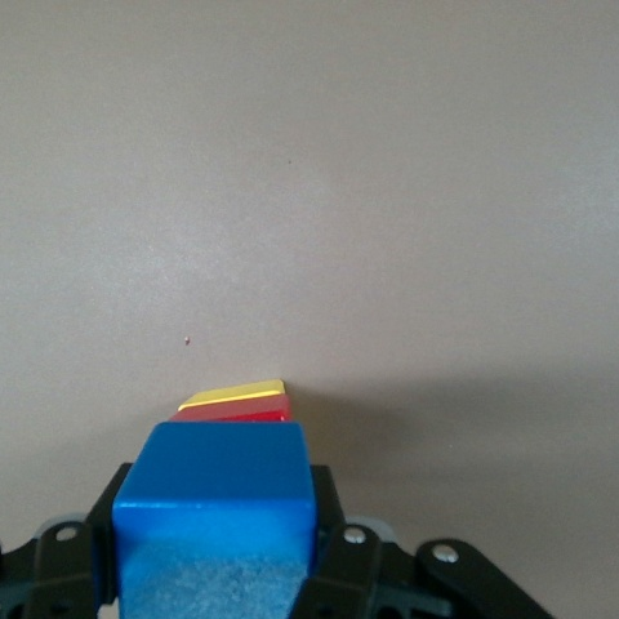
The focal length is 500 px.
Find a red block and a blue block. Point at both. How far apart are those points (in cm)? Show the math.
Red block: at (274, 406), depth ≈ 21.4 cm
Blue block: at (213, 515), depth ≈ 12.0 cm
Difference in the image plane ≈ 1.9 cm
Depth difference = 21.4 − 12.0 = 9.4 cm
Total distance = √(difference in the image plane² + depth difference²) = √(1.9² + 9.4²) = 9.6 cm
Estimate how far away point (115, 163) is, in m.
0.29
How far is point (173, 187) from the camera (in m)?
0.28
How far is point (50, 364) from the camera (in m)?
0.28
